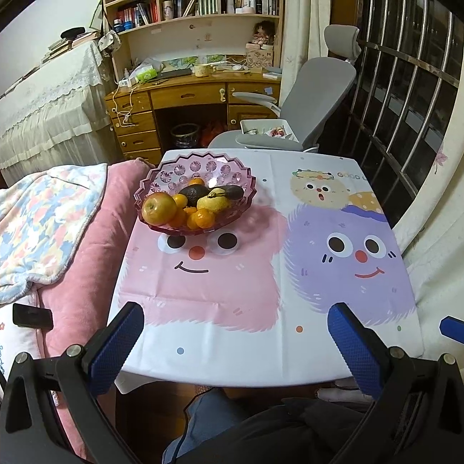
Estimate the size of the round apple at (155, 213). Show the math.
Actual size ≈ 6.6 cm
Edges: (149, 225), (167, 194)
Size in the image = sqrt((167 - 149)^2 + (225 - 194)^2) = 36 px
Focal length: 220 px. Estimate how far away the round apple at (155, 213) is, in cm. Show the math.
Distance from the camera = focal length * actual size / size in the image = 220 * 6.6 / 36 = 40.3 cm
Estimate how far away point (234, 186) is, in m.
0.444
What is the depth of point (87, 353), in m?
0.067
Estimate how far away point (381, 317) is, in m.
0.358
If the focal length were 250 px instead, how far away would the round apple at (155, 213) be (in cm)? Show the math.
Distance from the camera = focal length * actual size / size in the image = 250 * 6.6 / 36 = 45.8 cm
